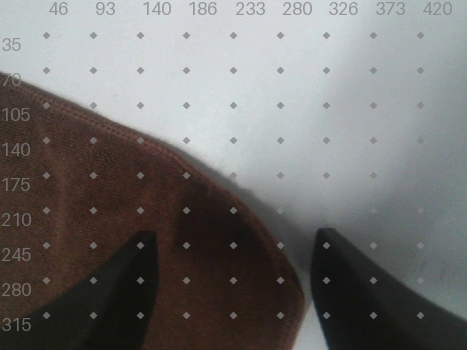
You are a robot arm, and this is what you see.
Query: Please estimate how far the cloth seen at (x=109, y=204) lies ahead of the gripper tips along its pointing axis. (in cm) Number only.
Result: 3.3
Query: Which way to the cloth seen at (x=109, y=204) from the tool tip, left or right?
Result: left
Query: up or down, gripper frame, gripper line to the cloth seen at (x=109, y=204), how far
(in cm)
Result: up by 0.3
